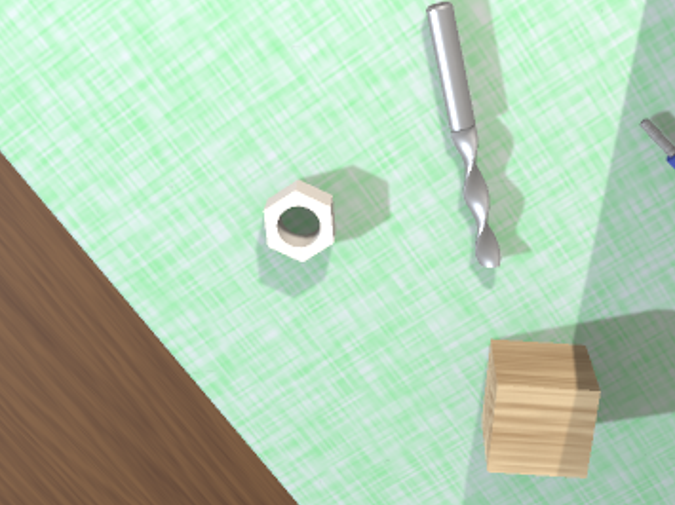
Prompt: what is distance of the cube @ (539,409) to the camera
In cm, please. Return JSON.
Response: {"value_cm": 42.8}

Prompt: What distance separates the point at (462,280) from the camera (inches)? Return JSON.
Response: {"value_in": 17.8}

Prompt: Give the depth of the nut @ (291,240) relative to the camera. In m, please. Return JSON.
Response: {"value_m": 0.441}

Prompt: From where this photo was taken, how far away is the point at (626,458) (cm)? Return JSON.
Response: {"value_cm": 47.9}

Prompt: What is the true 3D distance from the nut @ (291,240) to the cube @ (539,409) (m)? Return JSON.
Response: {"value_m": 0.116}

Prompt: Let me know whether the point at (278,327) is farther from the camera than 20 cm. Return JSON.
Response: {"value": true}

